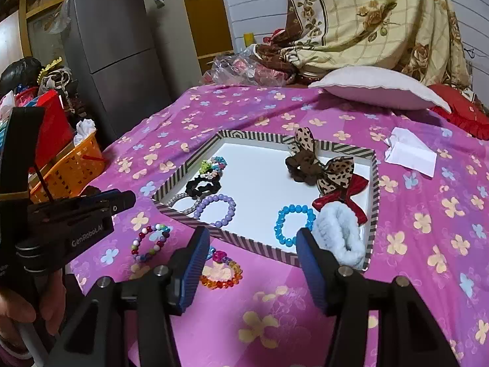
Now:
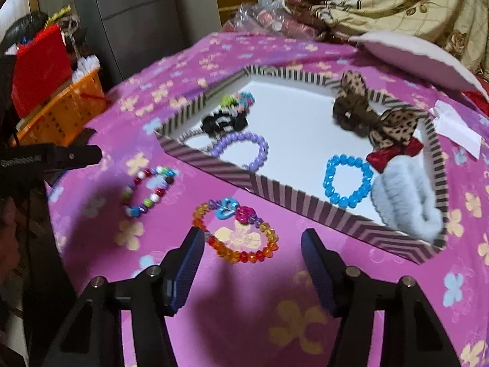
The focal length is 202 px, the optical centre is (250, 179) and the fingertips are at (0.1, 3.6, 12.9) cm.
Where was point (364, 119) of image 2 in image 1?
[309, 172]
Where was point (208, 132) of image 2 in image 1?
[191, 195]
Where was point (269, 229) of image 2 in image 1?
[235, 265]
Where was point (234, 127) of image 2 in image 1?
[210, 190]
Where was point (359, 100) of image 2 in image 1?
[305, 156]
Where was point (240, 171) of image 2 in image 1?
[213, 228]
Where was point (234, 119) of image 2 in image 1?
[210, 182]
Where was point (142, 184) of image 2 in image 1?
[145, 238]
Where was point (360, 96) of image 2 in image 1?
[308, 151]
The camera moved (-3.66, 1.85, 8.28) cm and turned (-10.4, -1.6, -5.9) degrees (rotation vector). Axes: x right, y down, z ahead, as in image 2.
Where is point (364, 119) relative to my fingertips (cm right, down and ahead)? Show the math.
Same point in image 1: (309, 172)
Lens distortion: too large to triangulate
Estimated depth ≈ 21.1 cm
Right of the camera ≈ 13.9 cm
Down from the camera ≈ -7.3 cm
Offset = (right, down, depth) − fingertips = (13.9, -7.3, 21.1) − (0.1, 3.6, 12.9) = (13.8, -10.9, 8.2) cm
Would closing now pinch that exact spot? no
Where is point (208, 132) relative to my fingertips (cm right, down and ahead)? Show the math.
Same point in image 1: (191, 195)
Lens distortion: too large to triangulate
Estimated depth ≈ 25.5 cm
Right of the camera ≈ -5.5 cm
Down from the camera ≈ -6.1 cm
Offset = (right, down, depth) − fingertips = (-5.5, -6.1, 25.5) − (0.1, 3.6, 12.9) = (-5.6, -9.7, 12.6) cm
Would closing now pinch that exact spot? no
